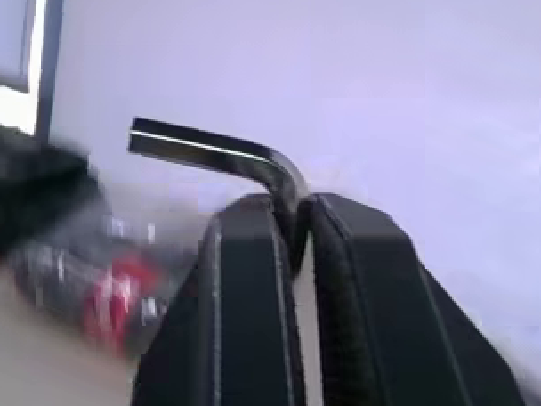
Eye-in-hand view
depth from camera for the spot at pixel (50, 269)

About 46.3 centimeters

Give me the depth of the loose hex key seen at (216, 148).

About 10.4 centimeters

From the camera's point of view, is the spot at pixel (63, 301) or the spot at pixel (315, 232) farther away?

The spot at pixel (63, 301)

